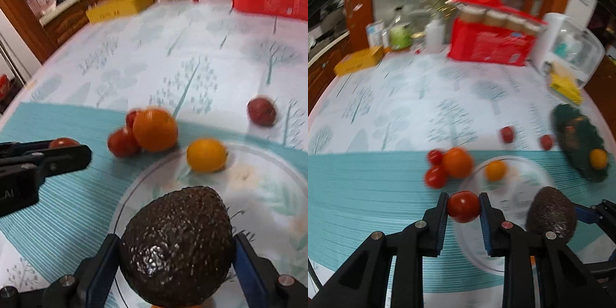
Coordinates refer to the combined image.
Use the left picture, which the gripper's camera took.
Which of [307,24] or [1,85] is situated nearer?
[307,24]

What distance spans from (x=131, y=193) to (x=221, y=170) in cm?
9.0

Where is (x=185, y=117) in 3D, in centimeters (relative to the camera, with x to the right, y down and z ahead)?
(3.5, -4.3, 24.5)

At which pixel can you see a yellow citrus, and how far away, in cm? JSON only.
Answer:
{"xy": [206, 155], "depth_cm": 18.2}

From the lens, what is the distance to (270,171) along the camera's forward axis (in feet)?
0.591

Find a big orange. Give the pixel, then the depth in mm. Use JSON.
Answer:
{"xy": [155, 129], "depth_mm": 203}

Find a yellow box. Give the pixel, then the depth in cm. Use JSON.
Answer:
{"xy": [118, 8], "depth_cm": 49.8}

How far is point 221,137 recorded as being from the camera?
216 mm

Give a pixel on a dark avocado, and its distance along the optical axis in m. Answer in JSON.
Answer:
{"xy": [178, 249], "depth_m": 0.089}

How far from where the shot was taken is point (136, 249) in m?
0.096

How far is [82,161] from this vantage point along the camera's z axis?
5.67 inches

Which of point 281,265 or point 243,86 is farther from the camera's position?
point 243,86

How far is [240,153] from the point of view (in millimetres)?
199

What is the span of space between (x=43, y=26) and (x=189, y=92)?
124.1 centimetres

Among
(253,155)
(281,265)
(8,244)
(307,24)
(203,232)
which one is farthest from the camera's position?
(307,24)

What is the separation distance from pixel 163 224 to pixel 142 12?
1.896 ft

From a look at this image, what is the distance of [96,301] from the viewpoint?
69mm

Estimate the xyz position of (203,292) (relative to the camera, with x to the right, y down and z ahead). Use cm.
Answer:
(2.2, 6.5, 8.6)

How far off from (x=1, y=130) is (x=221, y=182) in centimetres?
48.1

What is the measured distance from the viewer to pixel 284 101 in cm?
21.5

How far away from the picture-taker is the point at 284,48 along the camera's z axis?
26.8 cm
